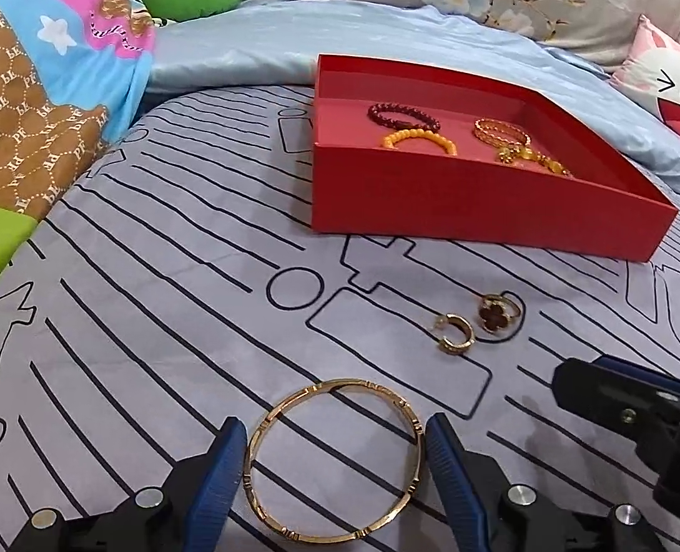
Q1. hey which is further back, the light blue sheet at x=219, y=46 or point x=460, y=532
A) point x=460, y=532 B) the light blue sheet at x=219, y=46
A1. B) the light blue sheet at x=219, y=46

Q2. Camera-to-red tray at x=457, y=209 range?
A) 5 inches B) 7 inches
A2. B) 7 inches

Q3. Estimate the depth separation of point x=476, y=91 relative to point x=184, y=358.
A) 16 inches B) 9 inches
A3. B) 9 inches

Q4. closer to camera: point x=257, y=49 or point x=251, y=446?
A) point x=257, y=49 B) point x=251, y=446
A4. B) point x=251, y=446

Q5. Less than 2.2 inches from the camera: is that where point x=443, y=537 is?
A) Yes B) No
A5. B) No

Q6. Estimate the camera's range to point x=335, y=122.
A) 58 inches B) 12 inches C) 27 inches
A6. B) 12 inches

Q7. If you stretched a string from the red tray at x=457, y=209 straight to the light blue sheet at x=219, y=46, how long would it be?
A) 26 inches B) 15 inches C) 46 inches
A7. B) 15 inches

